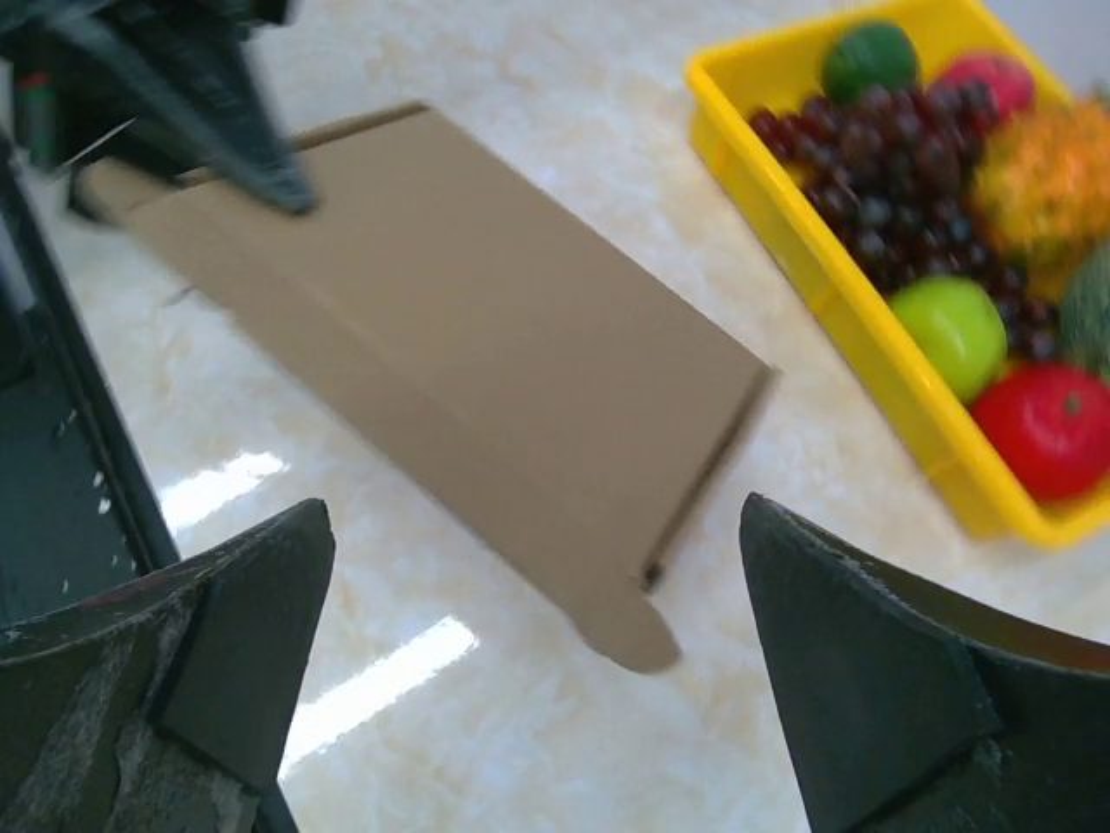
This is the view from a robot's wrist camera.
I'm about to grab the green fruit at (x=946, y=311). How wide is it? -> 4.8 cm
How long does the green fruit at (x=946, y=311) measure from end to end? -> 6.8 cm
Tell me how far into the scene the cardboard box at (x=517, y=365) sits, measured from the camera. -> 23.0 cm
depth from camera for the red fruit at (x=1043, y=417) -> 35.3 cm
